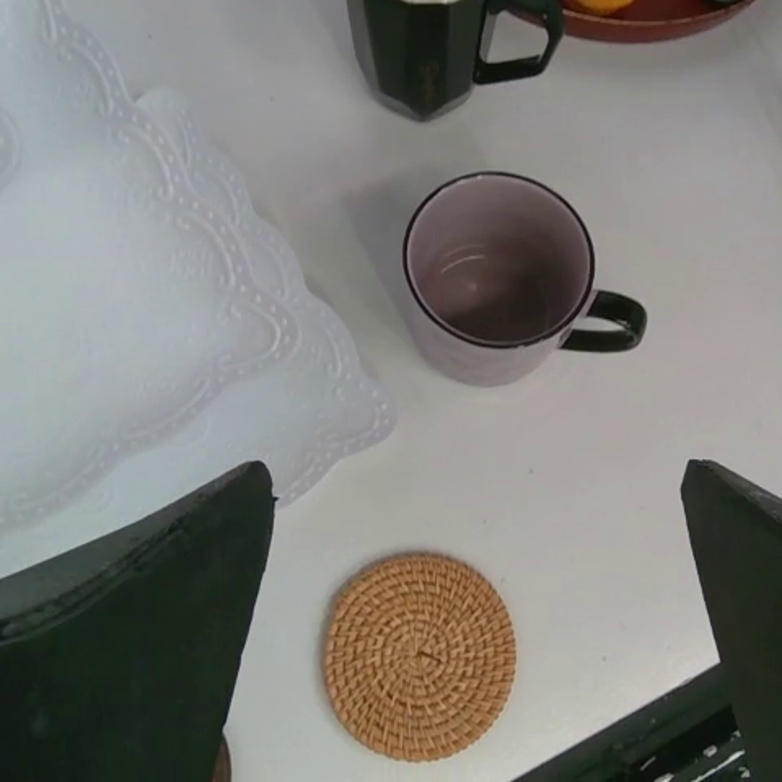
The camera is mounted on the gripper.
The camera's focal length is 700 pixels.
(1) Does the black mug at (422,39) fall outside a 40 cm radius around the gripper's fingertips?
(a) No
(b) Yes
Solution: (a) No
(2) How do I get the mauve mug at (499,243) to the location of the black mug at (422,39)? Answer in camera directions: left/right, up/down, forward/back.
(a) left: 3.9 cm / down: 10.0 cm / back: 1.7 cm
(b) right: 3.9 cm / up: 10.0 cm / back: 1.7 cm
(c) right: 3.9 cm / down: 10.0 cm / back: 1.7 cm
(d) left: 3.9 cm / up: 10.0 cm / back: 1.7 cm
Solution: (d) left: 3.9 cm / up: 10.0 cm / back: 1.7 cm
